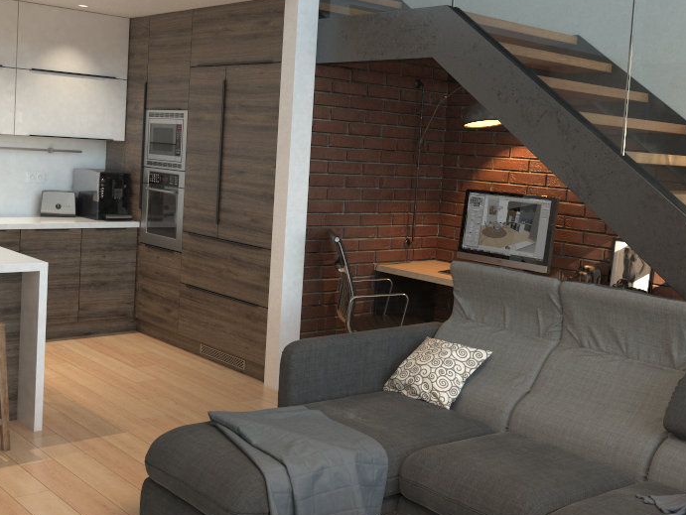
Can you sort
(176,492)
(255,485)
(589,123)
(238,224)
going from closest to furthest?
(255,485)
(176,492)
(589,123)
(238,224)

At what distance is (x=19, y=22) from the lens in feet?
20.1

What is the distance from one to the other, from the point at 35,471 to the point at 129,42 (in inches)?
150

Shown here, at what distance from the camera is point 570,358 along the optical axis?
150 inches

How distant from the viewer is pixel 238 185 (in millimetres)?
5671

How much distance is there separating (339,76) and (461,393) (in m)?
2.34

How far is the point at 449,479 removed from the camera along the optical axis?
312 cm

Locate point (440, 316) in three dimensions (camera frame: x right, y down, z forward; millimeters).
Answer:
(686, 411, 6238)

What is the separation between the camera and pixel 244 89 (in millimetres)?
5586

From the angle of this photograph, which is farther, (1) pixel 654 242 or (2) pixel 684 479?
(1) pixel 654 242

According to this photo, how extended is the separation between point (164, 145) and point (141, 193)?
90 centimetres

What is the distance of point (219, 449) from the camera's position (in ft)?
10.4

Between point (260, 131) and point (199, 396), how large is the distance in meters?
1.66

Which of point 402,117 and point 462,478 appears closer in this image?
point 462,478

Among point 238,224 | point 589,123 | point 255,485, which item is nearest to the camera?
point 255,485

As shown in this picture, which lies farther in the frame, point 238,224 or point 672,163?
point 238,224

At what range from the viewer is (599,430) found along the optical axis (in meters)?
3.47

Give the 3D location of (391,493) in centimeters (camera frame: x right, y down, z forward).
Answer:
(18, 88, 332)

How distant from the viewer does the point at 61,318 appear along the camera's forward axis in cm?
638

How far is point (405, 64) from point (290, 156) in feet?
3.70

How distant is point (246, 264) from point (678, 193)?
2.84 m

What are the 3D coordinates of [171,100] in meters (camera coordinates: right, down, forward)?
(-1.23, -1.13, 6.27)

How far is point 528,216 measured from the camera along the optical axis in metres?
5.44
